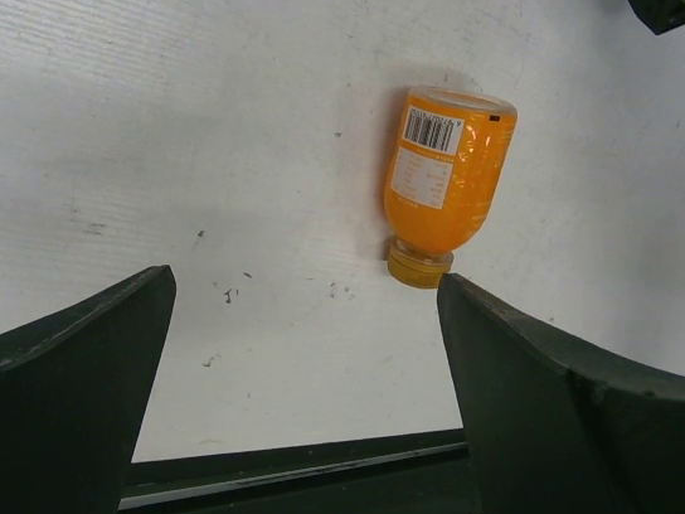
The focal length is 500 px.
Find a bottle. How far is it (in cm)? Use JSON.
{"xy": [455, 136], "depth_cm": 25.8}
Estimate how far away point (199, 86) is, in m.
0.245
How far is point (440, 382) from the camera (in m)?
0.400
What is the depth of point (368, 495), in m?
0.397
